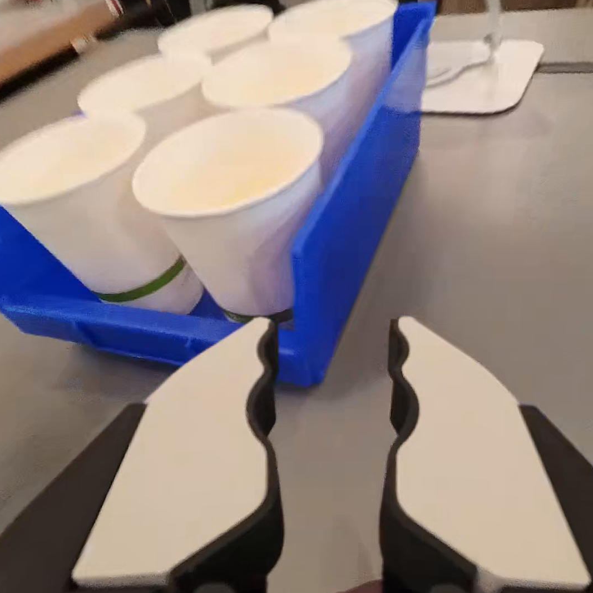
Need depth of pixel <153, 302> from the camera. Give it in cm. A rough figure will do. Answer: 29 centimetres.
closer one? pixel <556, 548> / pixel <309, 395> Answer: Pixel <556, 548>.
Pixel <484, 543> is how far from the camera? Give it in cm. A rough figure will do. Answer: 6 centimetres.
